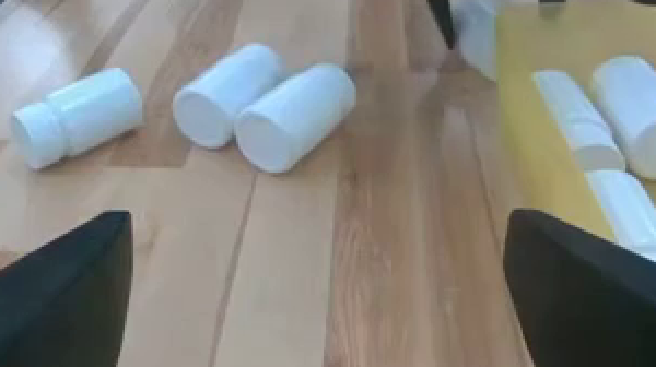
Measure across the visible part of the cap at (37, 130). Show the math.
Physical span ≈ 3.6 cm
Edge pixels: (29, 105), (49, 165)
Apparent span = √((49 - 29)² + (165 - 105)²) = 63 px
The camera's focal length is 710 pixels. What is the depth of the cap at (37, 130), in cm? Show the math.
Distance from the camera = focal length · physical span / apparent span = 710 · 3.6 / 63 = 40.6 cm
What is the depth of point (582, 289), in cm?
8.4
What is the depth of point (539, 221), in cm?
9.8
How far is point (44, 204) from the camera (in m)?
0.384
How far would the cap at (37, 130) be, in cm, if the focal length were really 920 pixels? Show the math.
Distance from the camera = focal length · physical span / apparent span = 920 · 3.6 / 63 = 52.6 cm
